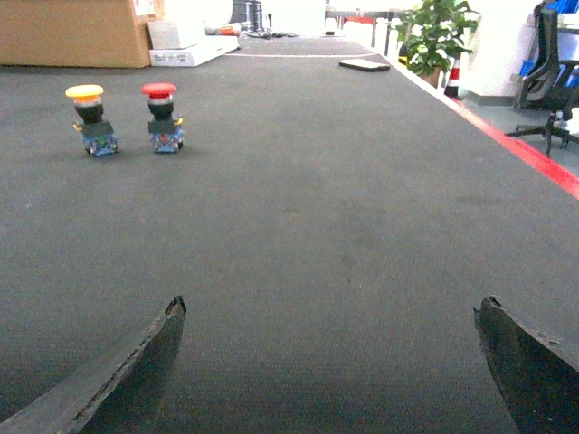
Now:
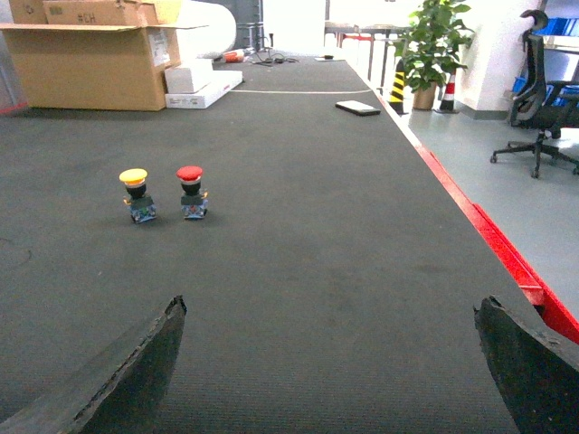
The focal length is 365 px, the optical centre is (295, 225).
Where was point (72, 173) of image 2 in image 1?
[27, 115]
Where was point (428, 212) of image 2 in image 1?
[461, 148]
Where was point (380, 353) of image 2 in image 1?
[423, 297]
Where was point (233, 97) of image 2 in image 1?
[227, 59]
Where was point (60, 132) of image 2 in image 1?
[24, 83]
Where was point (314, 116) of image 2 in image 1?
[315, 72]
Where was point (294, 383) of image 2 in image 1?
[293, 340]
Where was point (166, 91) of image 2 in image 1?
[150, 47]
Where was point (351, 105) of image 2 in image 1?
[356, 62]
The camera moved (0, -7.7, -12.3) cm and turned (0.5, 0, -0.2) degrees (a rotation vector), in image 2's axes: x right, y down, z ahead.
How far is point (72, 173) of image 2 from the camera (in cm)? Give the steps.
Same point in image 1: (27, 115)
Lens distortion: small
With the camera's turn undone = (27, 115) rotated by (-0.5, 0, 0.2) degrees = (28, 118)
Shift in y = 118 - 173 = -55 px
Pixels from centre = 118 - 225 = -107 px
Depth = (focal length · move down - pixels from centre · move ahead) / shift = (365 · (-7.7) - (-107) · (-12.3)) / (-55) = (-2810.5 - 1316.1) / (-55) = -4126.6 / (-55) = 75.0 cm
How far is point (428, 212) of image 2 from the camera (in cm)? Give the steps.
Same point in image 1: (461, 148)
Lens distortion: small
With the camera's turn undone = (461, 148) rotated by (-0.5, 0, 0.2) degrees = (461, 152)
Shift in y = 152 - 212 = -60 px
Pixels from centre = 152 - 225 = -73 px
Depth = (focal length · move down - pixels from centre · move ahead) / shift = (365 · (-7.7) - (-73) · (-12.3)) / (-60) = (-2810.5 - 897.9) / (-60) = -3708.4 / (-60) = 61.8 cm
